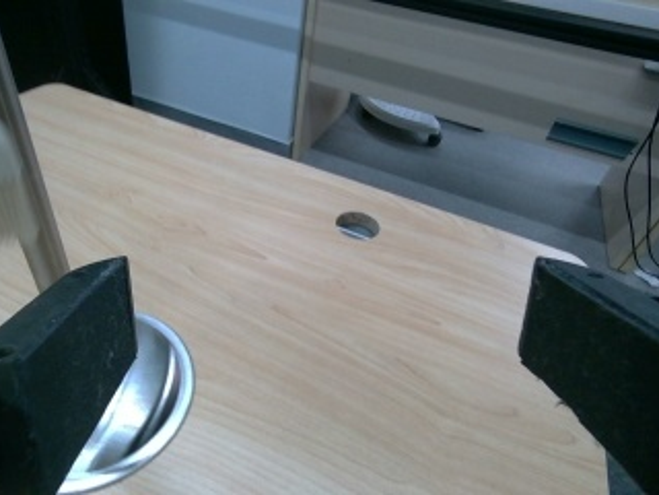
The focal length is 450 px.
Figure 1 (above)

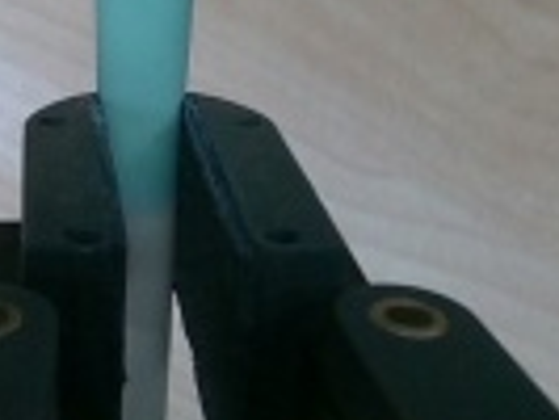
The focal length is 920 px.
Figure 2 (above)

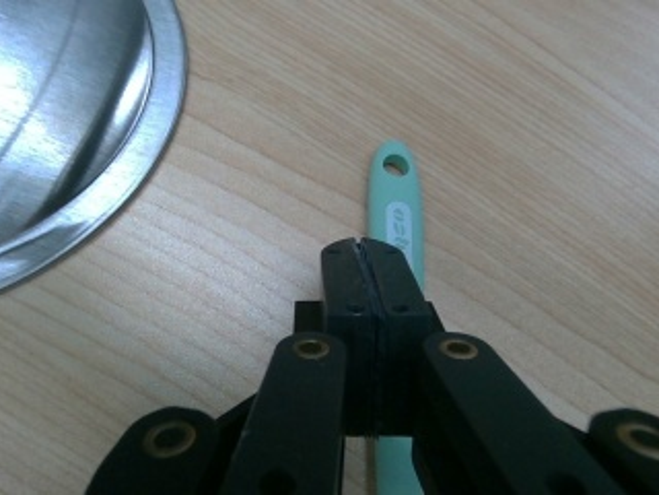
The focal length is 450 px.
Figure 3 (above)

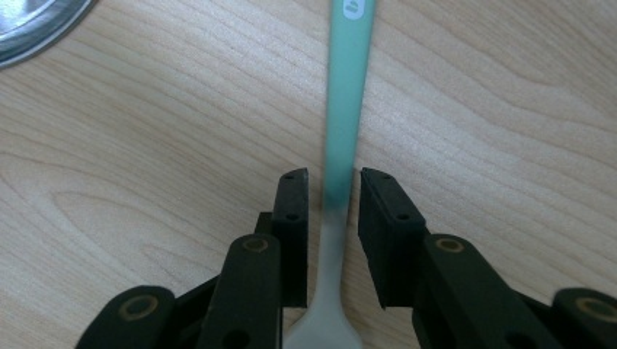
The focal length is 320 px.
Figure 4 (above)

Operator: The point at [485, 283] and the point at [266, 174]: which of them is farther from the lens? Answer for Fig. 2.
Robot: the point at [485, 283]
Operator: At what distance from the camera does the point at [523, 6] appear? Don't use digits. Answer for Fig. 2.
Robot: twenty-seven centimetres
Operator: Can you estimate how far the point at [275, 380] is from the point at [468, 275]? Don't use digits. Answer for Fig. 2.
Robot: eighteen centimetres
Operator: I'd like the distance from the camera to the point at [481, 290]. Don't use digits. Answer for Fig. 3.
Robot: thirteen centimetres
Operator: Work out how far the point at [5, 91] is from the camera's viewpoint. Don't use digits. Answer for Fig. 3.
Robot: twelve centimetres
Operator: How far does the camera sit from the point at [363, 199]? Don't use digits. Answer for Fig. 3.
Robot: thirteen centimetres
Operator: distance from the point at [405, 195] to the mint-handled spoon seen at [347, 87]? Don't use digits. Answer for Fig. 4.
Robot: five centimetres
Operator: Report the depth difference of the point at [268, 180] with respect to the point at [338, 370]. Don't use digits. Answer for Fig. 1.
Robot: nineteen centimetres
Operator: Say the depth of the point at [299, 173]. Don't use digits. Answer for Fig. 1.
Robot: fifty-eight centimetres
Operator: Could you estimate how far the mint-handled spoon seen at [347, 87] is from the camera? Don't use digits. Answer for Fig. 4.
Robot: eleven centimetres
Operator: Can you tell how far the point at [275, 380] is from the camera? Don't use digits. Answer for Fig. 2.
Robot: eight centimetres
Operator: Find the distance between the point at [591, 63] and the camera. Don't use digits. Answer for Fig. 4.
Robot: eleven centimetres
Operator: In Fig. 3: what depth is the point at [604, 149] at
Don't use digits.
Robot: fifteen centimetres
